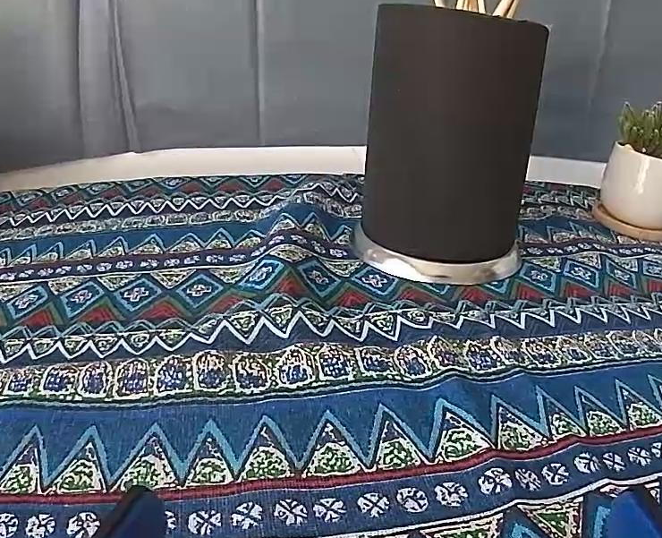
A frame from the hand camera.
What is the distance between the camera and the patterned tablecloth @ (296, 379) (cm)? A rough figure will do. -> It's 24 cm away.
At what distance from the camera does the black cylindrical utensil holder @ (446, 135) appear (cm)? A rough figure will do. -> 30 cm or so.
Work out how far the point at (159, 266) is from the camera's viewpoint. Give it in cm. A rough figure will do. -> Looks like 34 cm.
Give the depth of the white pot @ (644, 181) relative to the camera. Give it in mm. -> Depth: 421 mm.
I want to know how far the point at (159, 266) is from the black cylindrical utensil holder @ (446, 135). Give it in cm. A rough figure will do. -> That's roughly 19 cm.
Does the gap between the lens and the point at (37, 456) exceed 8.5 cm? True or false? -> true
